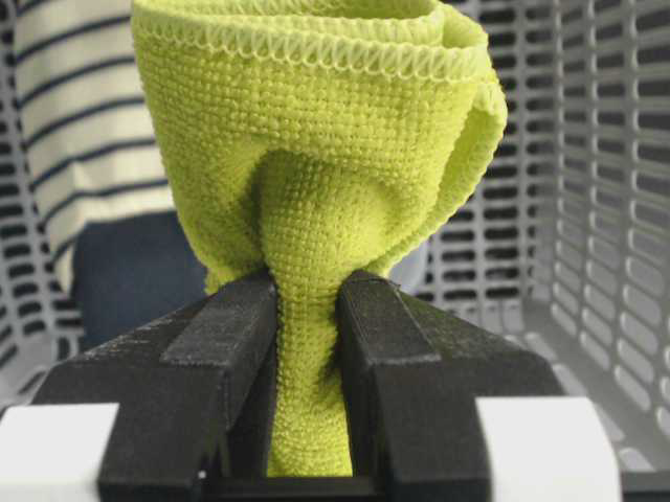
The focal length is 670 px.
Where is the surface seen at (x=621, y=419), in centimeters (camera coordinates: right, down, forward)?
(15.7, 9.1, 34.8)

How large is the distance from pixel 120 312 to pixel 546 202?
0.267 m

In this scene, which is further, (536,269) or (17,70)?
(536,269)

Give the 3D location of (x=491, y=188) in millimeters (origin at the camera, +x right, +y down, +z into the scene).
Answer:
(108, -37, 428)

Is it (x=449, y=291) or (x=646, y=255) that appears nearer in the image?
(x=646, y=255)

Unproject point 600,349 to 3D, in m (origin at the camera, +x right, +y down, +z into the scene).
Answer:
(0.161, 0.060, 0.386)

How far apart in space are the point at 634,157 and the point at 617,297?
0.253ft

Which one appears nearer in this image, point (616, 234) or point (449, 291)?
point (616, 234)

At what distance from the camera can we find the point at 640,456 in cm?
32.6

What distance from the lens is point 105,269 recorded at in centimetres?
36.0

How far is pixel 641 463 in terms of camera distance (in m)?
0.323

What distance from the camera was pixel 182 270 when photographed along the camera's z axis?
36.0 cm

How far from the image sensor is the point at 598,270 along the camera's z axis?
381 mm

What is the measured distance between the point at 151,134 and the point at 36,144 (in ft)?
0.206

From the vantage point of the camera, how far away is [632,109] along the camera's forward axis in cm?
31.5

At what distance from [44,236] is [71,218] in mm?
136

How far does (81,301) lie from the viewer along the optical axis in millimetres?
367

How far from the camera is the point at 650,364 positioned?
1.113 ft

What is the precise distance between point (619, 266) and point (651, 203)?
0.148ft

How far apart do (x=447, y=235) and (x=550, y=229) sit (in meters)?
0.065

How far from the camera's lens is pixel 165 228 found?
14.02 inches
